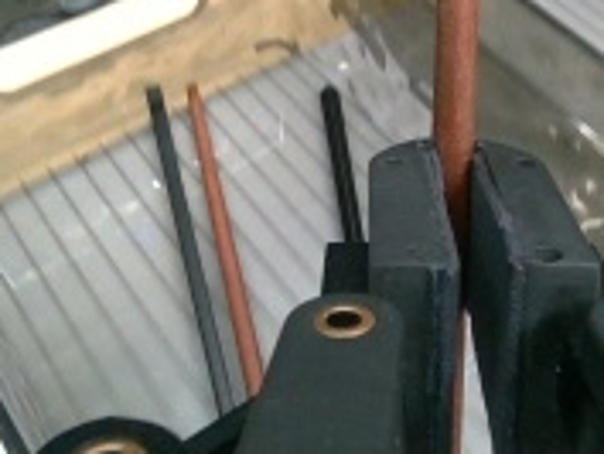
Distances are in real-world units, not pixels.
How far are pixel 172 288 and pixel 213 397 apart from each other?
0.041m

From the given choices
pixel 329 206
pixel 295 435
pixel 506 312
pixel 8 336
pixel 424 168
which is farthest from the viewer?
pixel 329 206

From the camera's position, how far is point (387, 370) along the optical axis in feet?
0.216

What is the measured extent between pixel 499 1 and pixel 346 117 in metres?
0.084

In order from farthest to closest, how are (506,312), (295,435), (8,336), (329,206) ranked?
(329,206) → (8,336) → (506,312) → (295,435)

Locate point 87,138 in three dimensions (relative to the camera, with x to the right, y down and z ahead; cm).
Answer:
(-7.9, -3.4, 28.5)

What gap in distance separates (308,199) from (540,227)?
18.9 cm

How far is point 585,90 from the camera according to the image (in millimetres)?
217

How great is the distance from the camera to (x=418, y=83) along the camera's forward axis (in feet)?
0.813

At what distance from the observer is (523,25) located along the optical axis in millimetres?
225

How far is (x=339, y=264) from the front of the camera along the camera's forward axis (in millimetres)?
92

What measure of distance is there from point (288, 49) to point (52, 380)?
15.7 centimetres

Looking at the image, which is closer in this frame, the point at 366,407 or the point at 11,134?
the point at 366,407

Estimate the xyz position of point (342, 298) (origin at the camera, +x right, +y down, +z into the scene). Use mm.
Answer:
(4, 7, 76)

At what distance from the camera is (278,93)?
0.984 feet

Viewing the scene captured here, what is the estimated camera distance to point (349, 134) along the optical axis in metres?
0.288

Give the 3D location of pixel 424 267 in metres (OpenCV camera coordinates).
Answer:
(0.013, 0.004, 0.078)

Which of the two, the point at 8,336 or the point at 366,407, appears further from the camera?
the point at 8,336

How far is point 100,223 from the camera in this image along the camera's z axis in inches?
10.57

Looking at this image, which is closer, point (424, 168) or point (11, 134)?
point (424, 168)

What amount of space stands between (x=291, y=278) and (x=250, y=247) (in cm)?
1.9

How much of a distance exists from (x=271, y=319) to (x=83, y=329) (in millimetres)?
59

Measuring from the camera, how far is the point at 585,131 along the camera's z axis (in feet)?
0.635
